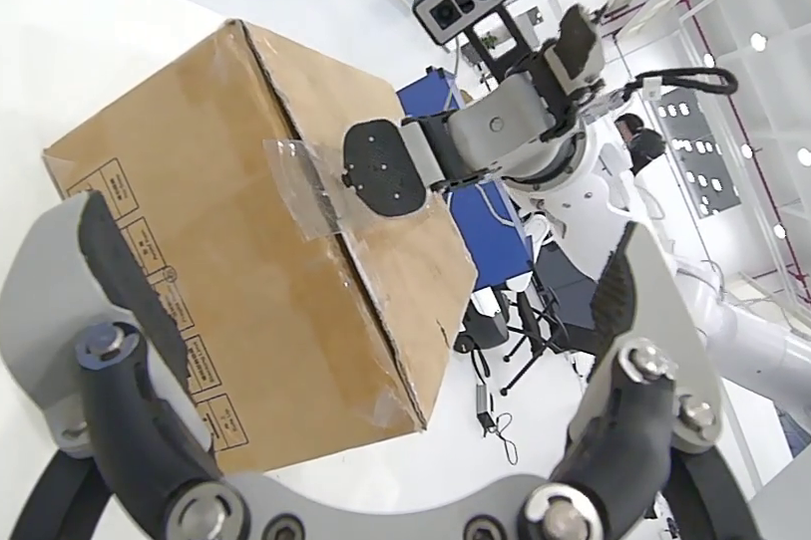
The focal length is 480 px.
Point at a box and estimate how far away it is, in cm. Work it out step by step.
Location: (319, 348)
Edges: (178, 58), (399, 435)
Span in pixels = √((399 - 178)² + (435 - 58)²) = 437 px
True span ≈ 23.5 cm
Depth = focal length × true span / span in pixels = 480 × 23.5 / 437 = 25.8 cm
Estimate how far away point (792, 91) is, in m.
5.367
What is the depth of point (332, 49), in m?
3.288
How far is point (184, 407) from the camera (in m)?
0.077
